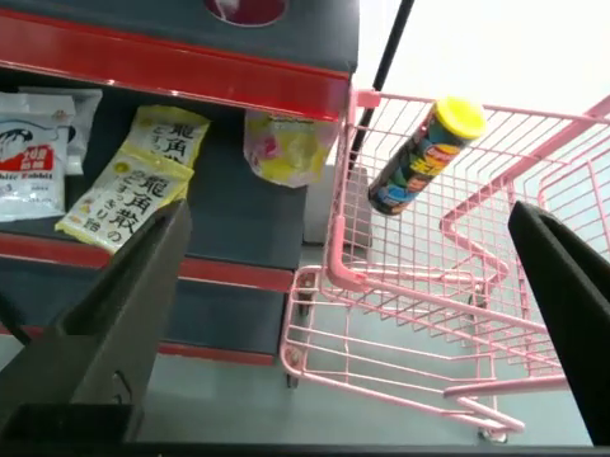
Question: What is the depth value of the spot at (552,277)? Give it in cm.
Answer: 10.1 centimeters

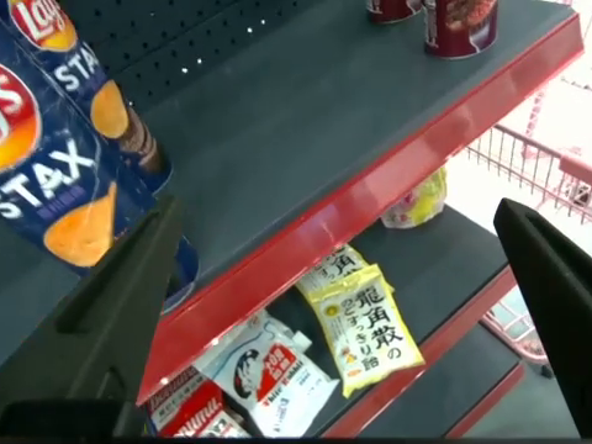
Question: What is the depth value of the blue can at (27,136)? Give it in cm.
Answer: 18.8 centimeters

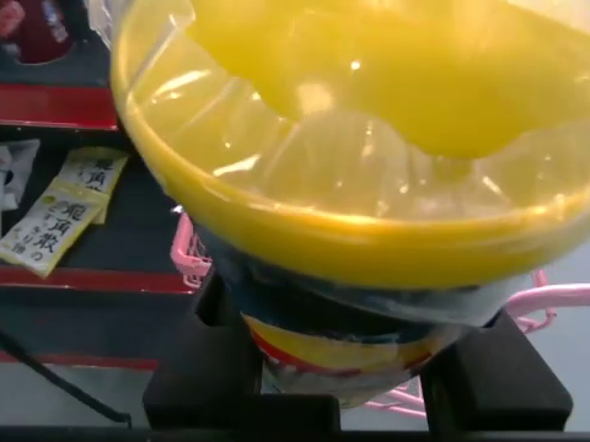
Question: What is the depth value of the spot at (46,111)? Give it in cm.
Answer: 40.5 centimeters

